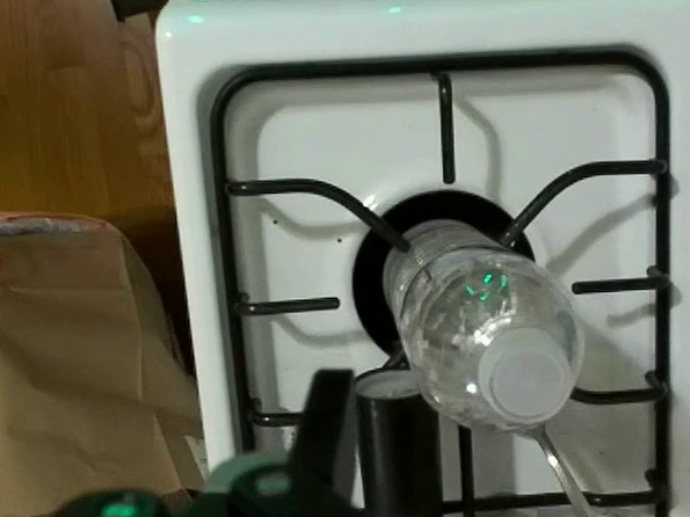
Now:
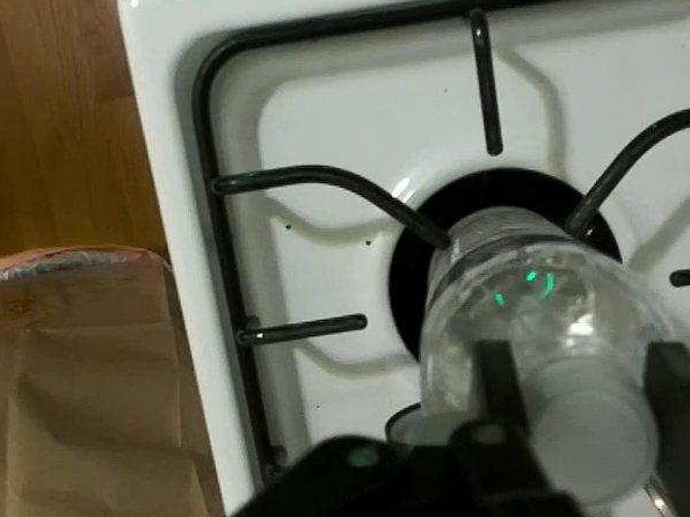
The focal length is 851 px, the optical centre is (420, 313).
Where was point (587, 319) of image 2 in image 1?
[514, 314]
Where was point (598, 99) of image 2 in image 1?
[529, 144]
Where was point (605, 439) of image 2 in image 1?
[522, 389]
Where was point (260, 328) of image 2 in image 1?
[251, 303]
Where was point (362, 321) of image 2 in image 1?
[336, 303]
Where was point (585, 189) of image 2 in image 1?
[514, 214]
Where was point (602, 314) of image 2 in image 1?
[524, 311]
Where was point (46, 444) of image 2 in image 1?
[26, 390]
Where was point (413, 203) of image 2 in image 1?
[379, 212]
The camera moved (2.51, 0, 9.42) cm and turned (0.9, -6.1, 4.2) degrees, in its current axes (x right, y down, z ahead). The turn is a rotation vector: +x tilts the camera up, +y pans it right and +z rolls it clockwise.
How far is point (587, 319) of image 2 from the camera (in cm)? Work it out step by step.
Match in image 1: (514, 314)
Lens distortion: small
With the camera's turn undone = (514, 314) rotated by (-0.9, 6.1, -4.2) degrees = (607, 317)
Disparity in x = 607 − 587 = 20 px
Pixels from centre = 607 − 420 = 187 px
Depth = (focal length × move right − pixels from centre × move ahead) / disparity = (851 × 2.51 − 187 × 9.42) / 20 = (2136.01 − 1761.54) / 20 = 374.47 / 20 = 18.7 cm
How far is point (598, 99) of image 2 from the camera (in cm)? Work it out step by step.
Match in image 1: (529, 144)
Lens distortion: small
With the camera's turn undone = (529, 144) rotated by (-0.9, 6.1, -4.2) degrees = (610, 144)
Disparity in y = 144 − 99 = 45 px
Pixels from centre = 144 − 313 = -169 px
Depth = (focal length × move down − pixels from centre × move ahead) / disparity = (851 × 0 − (-169) × 9.42) / 45 = (0 − (-1591.98)) / 45 = 1591.98 / 45 = 35.4 cm
